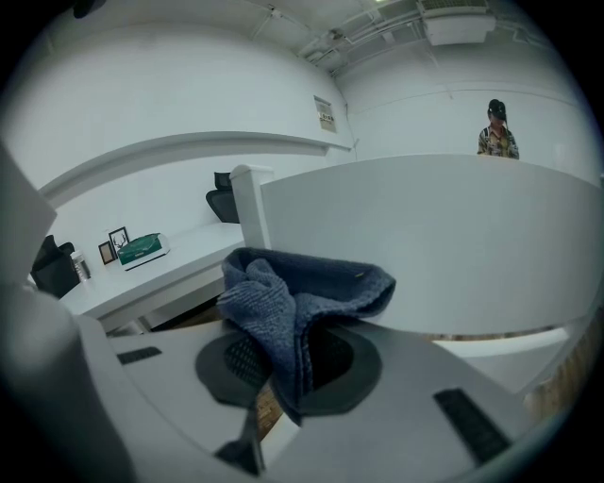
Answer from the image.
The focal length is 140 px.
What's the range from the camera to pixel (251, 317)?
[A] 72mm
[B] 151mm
[A]
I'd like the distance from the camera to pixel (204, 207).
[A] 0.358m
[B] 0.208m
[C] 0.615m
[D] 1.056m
[D]
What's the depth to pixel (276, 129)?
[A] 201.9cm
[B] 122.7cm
[B]
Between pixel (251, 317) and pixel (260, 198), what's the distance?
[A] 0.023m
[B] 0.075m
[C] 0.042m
[B]
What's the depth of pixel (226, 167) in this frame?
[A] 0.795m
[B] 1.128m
[B]
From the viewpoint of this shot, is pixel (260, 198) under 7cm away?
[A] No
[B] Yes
[A]
